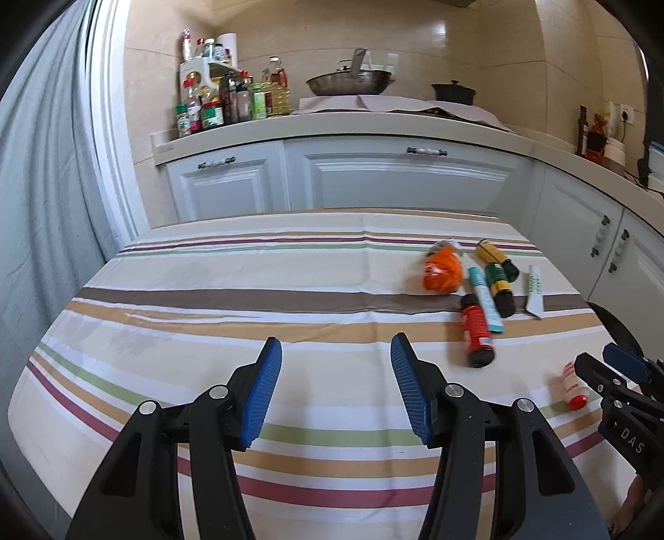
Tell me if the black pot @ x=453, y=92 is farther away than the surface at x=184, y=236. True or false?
true

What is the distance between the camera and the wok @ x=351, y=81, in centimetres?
Around 64.9cm.

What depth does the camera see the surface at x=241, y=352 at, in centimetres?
Its depth is about 19.6cm.

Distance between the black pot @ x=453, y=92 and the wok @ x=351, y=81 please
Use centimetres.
Approximately 41.1cm.

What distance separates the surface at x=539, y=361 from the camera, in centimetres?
Around 16.4cm.

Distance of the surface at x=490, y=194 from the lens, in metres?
0.692m.

